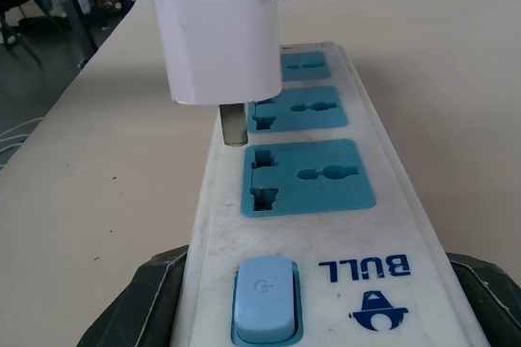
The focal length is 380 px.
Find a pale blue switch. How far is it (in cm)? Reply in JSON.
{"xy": [263, 300], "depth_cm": 6.8}
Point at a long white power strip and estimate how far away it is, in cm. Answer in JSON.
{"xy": [314, 280], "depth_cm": 7.3}
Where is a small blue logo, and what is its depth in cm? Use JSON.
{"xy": [380, 309], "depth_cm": 6.7}
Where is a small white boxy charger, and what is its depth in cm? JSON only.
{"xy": [220, 47], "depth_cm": 7.5}
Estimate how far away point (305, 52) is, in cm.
17.0
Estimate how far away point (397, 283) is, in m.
0.071
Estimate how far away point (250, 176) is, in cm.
9.9
